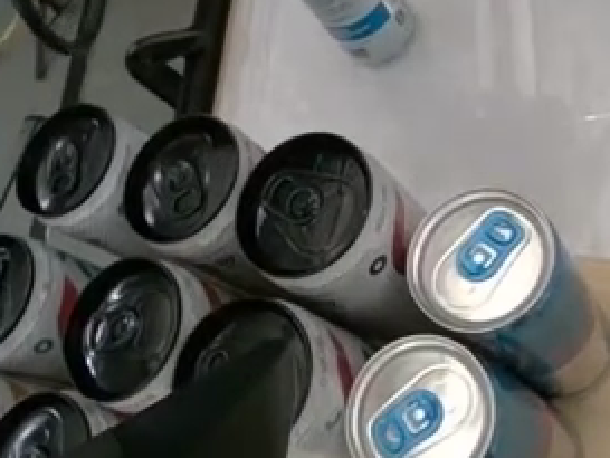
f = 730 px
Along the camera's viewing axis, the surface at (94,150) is 323 millimeters out.
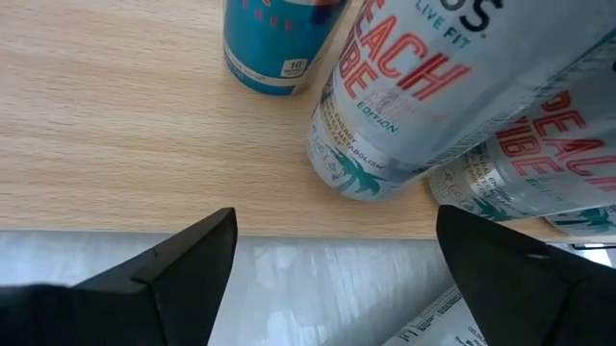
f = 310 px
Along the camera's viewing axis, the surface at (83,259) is 164 millimeters out.
